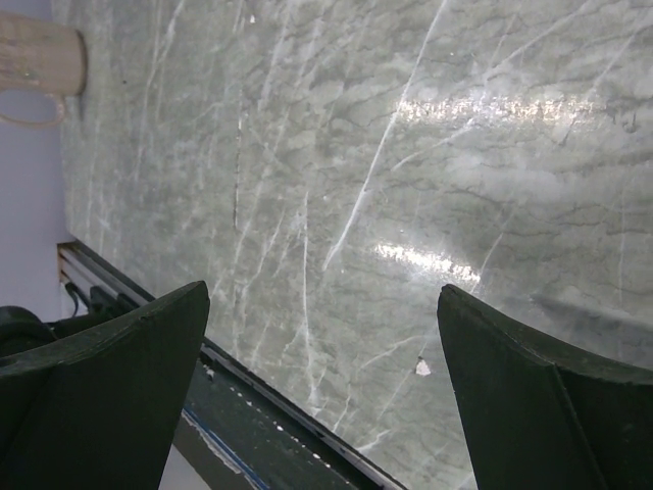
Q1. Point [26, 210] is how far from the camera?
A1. 64.4 cm

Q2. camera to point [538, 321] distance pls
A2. 16.2 cm

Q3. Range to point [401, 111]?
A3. 19.6 cm

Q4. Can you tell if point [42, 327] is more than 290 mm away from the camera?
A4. yes

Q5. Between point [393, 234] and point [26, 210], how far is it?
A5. 69.0 cm

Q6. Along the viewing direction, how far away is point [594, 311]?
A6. 14.8 cm

